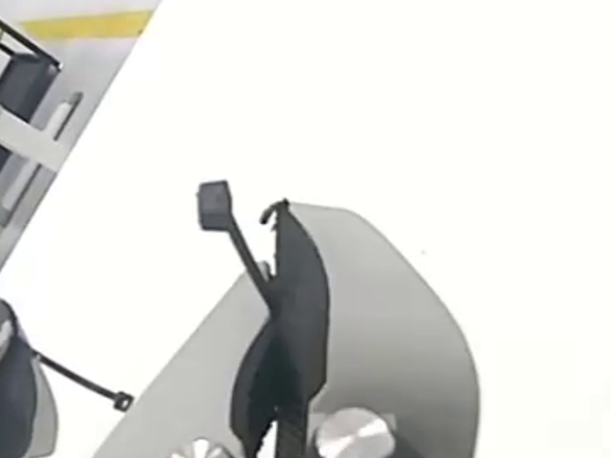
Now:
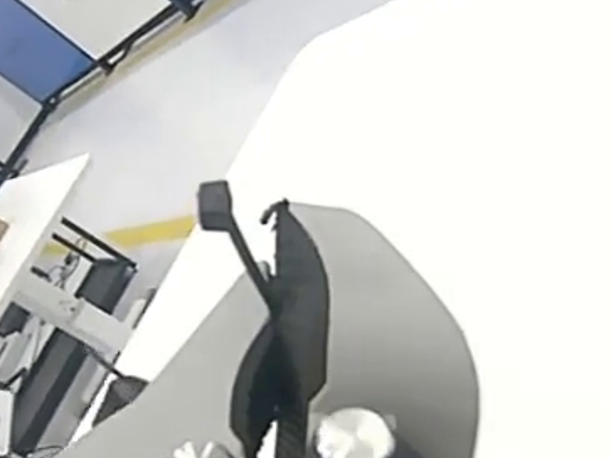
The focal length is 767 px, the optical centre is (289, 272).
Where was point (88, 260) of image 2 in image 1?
[6, 53]
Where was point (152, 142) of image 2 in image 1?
out of view
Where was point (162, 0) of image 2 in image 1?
out of view
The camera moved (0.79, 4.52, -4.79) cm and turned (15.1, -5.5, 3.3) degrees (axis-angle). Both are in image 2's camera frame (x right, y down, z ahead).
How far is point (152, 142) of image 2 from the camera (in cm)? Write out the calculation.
In image 1: out of view, so can't triangulate
Depth by eye ~ 334.3 cm
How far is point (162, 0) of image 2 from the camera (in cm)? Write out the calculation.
In image 1: out of view, so can't triangulate
Depth by eye ~ 411.1 cm
